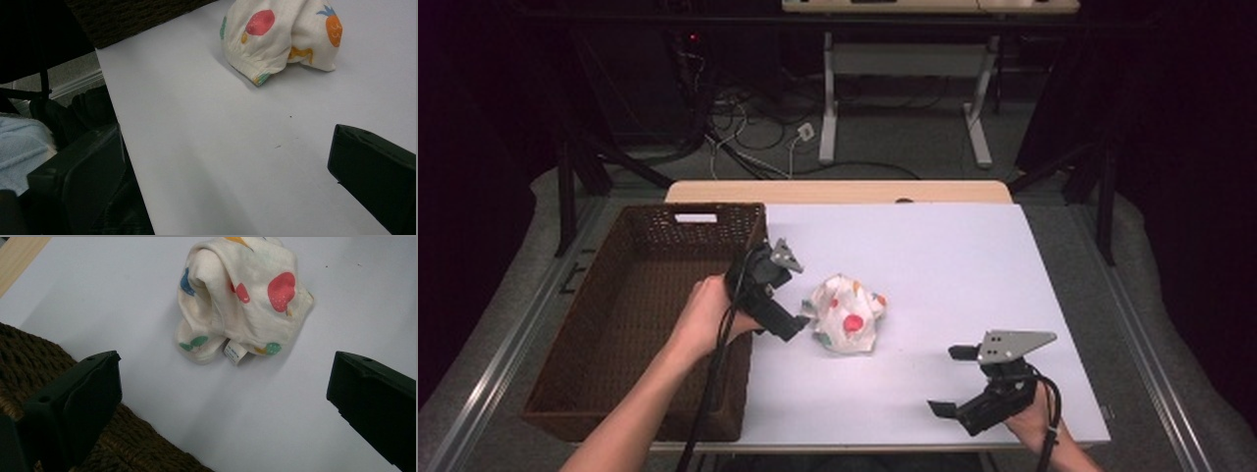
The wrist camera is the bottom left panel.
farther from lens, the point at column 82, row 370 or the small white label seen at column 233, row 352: The small white label seen at column 233, row 352.
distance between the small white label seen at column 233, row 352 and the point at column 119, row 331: 14 cm.
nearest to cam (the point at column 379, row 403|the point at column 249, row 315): The point at column 379, row 403.
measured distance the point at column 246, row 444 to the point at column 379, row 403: 16 cm.
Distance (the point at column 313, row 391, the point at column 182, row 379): 13 cm.
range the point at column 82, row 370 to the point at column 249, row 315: 13 cm.
